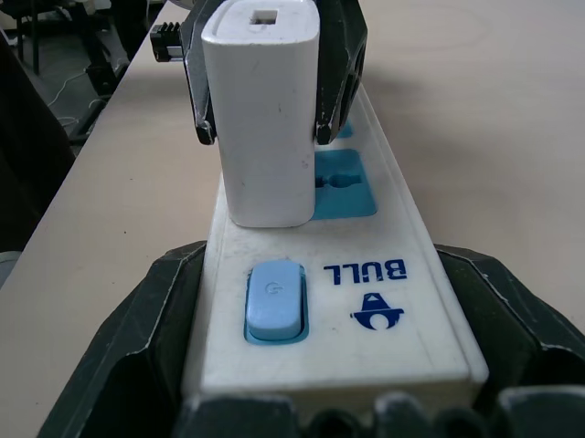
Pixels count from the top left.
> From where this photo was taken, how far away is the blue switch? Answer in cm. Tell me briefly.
7.2 centimetres from the camera.
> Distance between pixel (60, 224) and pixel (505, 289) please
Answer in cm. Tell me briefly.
Somewhere around 18.2 centimetres.
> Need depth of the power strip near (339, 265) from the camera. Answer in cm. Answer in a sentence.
I'd estimate 8.1 centimetres.
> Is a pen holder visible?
No
